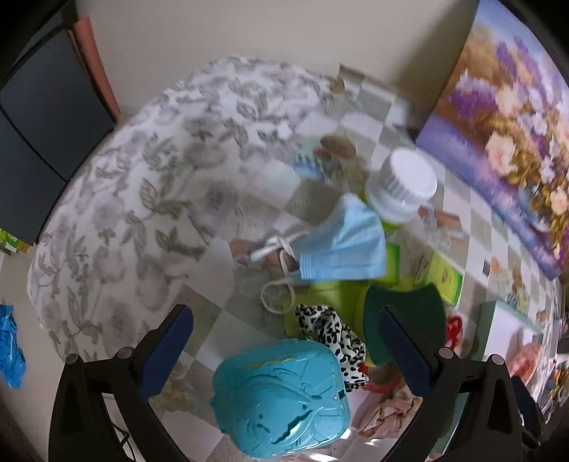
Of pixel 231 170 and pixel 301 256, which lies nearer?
pixel 301 256

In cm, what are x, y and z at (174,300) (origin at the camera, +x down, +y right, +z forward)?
(6.0, -11.4, 20.5)

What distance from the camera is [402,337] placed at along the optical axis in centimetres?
7.7

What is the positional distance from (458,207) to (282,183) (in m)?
0.285

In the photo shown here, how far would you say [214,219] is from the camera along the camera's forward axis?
23.6cm

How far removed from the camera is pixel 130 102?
78.8 cm

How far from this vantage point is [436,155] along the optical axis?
0.960 feet

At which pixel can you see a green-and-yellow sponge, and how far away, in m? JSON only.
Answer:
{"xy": [405, 301], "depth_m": 0.178}

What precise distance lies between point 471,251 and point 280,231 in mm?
293

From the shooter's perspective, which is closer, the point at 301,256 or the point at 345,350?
the point at 345,350

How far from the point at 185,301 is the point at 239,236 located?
0.295 feet

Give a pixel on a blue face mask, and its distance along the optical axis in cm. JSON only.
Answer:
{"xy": [341, 241], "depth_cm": 18.5}

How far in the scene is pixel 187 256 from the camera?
221 mm

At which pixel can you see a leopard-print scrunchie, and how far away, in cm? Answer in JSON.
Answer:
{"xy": [330, 330], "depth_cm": 15.2}

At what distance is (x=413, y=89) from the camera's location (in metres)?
0.301

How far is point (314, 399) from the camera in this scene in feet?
0.353

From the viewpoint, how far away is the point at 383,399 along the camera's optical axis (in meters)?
0.179

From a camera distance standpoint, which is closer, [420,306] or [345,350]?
[345,350]

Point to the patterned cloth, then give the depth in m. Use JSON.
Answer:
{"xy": [141, 177], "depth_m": 0.252}

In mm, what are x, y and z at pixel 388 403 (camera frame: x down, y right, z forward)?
(166, 109, 162)

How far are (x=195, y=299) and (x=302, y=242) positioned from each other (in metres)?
0.124

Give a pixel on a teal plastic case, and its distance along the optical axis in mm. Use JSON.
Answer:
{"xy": [281, 398], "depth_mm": 106}
